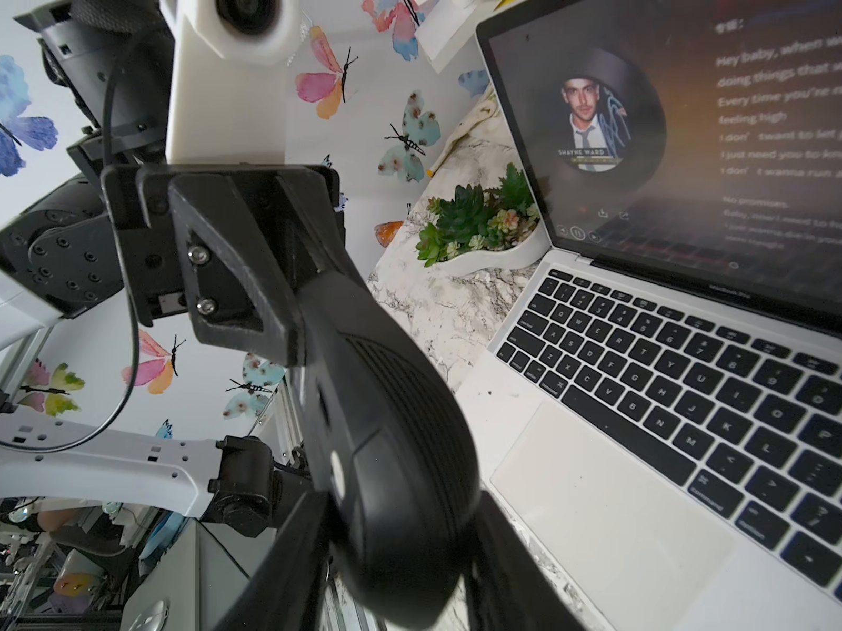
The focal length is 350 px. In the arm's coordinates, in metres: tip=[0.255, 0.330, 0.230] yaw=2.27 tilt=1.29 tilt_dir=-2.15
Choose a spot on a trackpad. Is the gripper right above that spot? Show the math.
Trackpad: pixel (642, 546)
Where the gripper would land: (651, 585)
Gap right in the picture ≈ 0.003 m
Gap up in the picture ≈ 0.019 m
Picture right, in the arm's axes = (cos(yaw), sin(yaw)) = (cos(2.27), sin(2.27)) = (-0.644, 0.765)
Picture up, in the arm's axes = (-sin(yaw), cos(yaw)) = (-0.765, -0.644)
Move = gap right × picture right + gap up × picture up = 0.003 × (-0.644, 0.765) + 0.019 × (-0.765, -0.644) = (-0.016, -0.010) m
Target = tip + move = (0.255, 0.330) + (-0.016, -0.010) = (0.239, 0.320) m
Length of the move = √((-0.016)² + (-0.010)²) = 0.019 m
Lined up (within 0.02 m)? 0.019 < 0.02, so yes
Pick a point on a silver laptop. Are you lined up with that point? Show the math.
Silver laptop: pixel (674, 395)
Where the gripper would land: (651, 585)
Gap right in the picture ≈ 0.055 m
Gap up in the picture ≈ 0.096 m
Picture right, in the arm's axes = (cos(yaw), sin(yaw)) = (cos(2.27), sin(2.27)) = (-0.644, 0.765)
Picture up, in the arm's axes = (-sin(yaw), cos(yaw)) = (-0.765, -0.644)
Move = gap right × picture right + gap up × picture up = 0.055 × (-0.644, 0.765) + 0.096 × (-0.765, -0.644) = (-0.109, -0.020) m
Target = tip + move = (0.255, 0.330) + (-0.109, -0.020) = (0.146, 0.310) m
Length of the move = √((-0.109)² + (-0.020)²) = 0.111 m
Lined up (within 0.02 m)? 0.111 ≥ 0.02, so no
